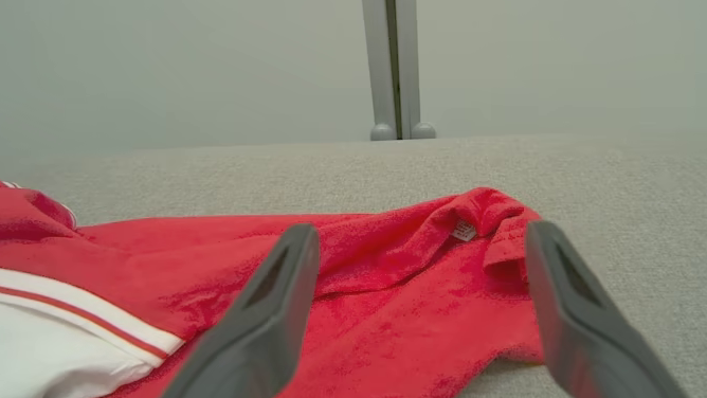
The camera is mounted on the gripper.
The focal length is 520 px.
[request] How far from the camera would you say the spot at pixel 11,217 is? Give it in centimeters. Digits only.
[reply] 30.6
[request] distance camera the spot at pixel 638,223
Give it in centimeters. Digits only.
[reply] 33.4
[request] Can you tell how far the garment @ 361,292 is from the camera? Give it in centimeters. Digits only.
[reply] 29.8
